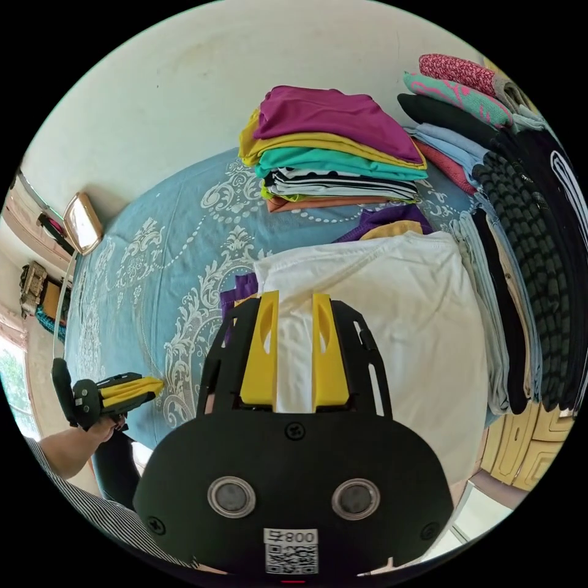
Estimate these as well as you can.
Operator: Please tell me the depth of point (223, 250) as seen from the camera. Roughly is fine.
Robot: Roughly 18 inches.
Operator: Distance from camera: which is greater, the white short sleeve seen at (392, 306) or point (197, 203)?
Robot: Point (197, 203).
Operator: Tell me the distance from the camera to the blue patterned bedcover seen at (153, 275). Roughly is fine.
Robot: Roughly 19 inches.
